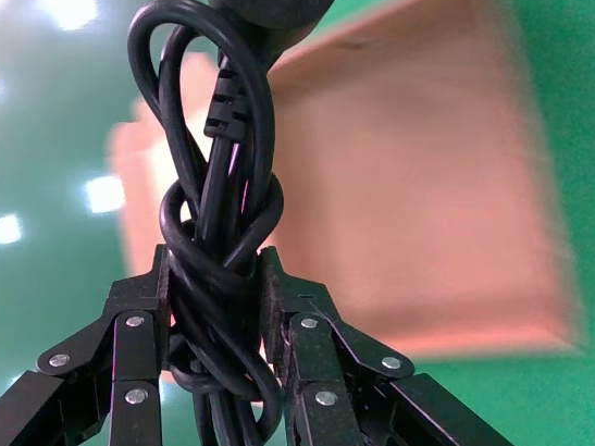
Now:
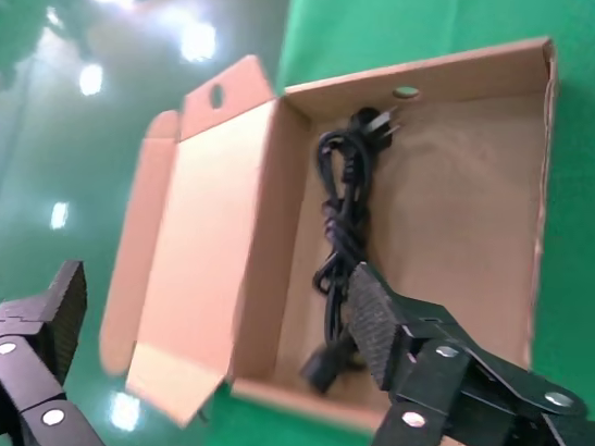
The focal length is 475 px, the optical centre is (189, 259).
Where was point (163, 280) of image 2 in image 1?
hidden
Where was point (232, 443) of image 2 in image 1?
hidden
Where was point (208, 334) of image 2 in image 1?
hidden
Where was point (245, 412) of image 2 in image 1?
hidden
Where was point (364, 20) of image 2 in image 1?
out of view
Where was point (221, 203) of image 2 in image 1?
hidden
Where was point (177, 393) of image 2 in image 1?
hidden
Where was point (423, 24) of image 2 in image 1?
out of view
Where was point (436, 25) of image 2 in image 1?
out of view
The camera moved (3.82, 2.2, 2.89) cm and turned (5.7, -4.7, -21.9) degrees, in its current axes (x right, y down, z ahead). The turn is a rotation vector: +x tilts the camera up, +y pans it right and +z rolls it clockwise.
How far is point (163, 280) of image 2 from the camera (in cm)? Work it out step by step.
In image 1: hidden, so can't triangulate
Depth by eye ≈ 47.9 cm
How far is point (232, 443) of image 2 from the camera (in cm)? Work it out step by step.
In image 1: hidden, so can't triangulate
Depth by eye ≈ 39.4 cm
